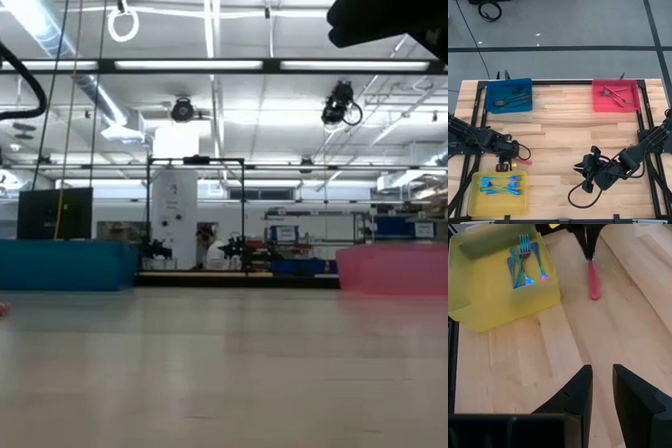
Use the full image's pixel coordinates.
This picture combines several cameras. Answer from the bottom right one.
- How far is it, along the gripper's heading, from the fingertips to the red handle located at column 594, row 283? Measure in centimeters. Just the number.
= 29
